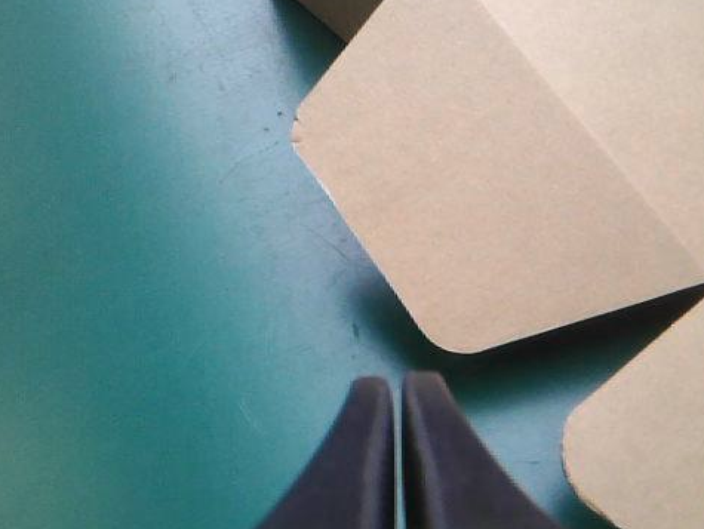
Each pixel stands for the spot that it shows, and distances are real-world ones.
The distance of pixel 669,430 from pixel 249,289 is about 0.19 m.
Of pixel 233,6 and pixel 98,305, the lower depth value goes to pixel 98,305.
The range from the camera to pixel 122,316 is 0.34 m.
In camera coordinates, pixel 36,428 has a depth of 0.31 m.
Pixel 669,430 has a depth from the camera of 0.22 m.
